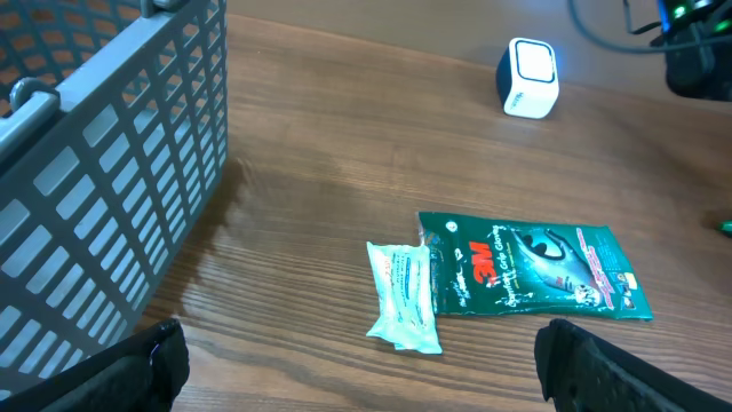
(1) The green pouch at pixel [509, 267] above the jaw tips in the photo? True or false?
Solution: true
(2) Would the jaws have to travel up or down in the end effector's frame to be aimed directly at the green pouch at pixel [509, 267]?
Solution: down
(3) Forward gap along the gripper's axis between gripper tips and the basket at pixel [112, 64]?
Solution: around 15.2 centimetres
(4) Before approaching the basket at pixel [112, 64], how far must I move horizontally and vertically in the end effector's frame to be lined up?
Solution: 14.5 centimetres left and 5.3 centimetres up
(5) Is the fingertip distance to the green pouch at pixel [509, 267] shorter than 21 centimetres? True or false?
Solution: false
